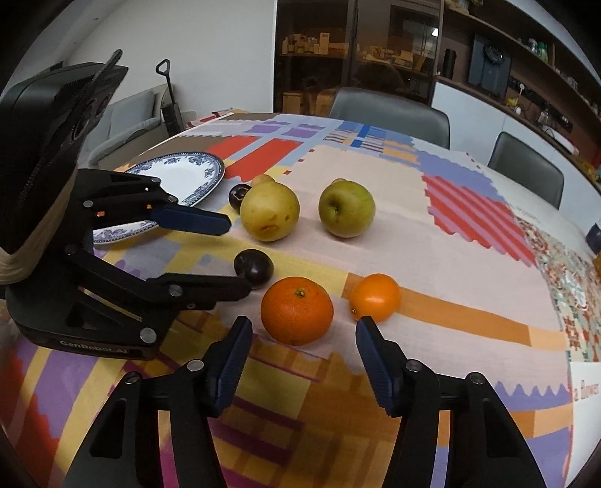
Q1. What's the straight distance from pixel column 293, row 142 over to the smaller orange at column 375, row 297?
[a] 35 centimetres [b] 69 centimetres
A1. a

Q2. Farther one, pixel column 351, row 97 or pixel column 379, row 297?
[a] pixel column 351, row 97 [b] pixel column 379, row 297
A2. a

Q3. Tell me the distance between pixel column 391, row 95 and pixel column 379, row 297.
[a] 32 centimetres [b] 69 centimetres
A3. b

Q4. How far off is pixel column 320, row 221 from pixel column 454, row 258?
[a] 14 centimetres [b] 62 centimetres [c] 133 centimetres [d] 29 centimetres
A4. a

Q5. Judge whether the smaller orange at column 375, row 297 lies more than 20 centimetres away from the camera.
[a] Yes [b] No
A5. b

